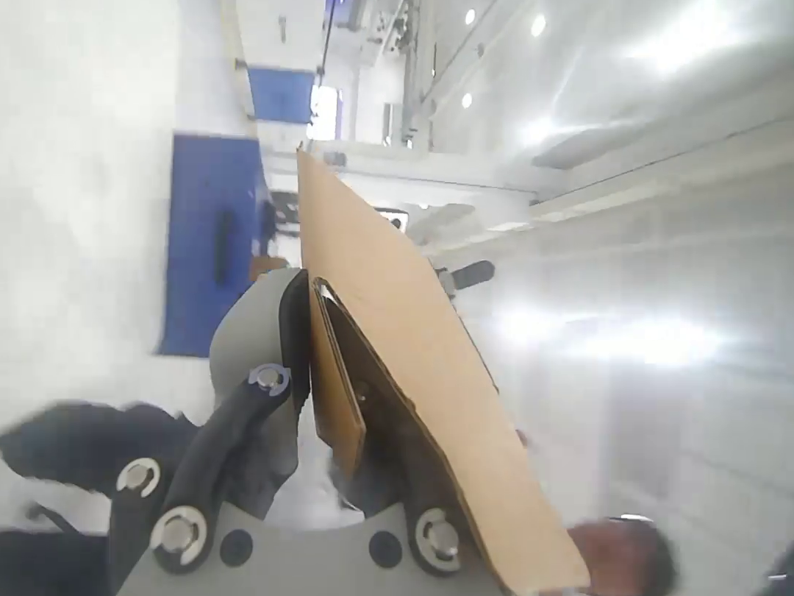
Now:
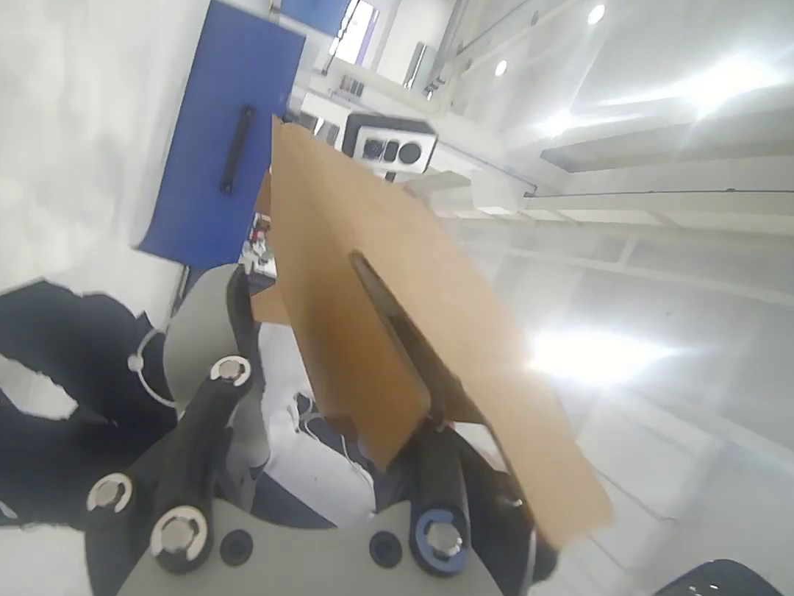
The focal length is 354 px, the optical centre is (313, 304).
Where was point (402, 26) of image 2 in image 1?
[365, 96]
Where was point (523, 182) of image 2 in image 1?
[525, 192]
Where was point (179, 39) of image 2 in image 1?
[154, 174]
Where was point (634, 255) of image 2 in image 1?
[667, 227]
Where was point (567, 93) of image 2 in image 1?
[538, 100]
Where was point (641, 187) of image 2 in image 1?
[644, 160]
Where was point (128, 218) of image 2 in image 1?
[141, 328]
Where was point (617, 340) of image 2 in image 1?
[682, 316]
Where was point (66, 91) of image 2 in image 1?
[62, 243]
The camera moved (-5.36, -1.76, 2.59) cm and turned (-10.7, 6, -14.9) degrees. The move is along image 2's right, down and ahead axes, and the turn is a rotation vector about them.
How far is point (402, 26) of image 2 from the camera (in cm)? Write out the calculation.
In image 1: (365, 96)
Lens distortion: too large to triangulate
Depth by eye: about 554.2 cm
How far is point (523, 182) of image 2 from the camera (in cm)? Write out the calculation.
In image 1: (525, 192)
Lens distortion: small
Corrected for the turn = (525, 192) rotated by (10.7, -6, 14.9) degrees = (519, 180)
Parallax in x = 519 - 523 = -4 px, too small to triangulate
Depth by eye: about 588.3 cm
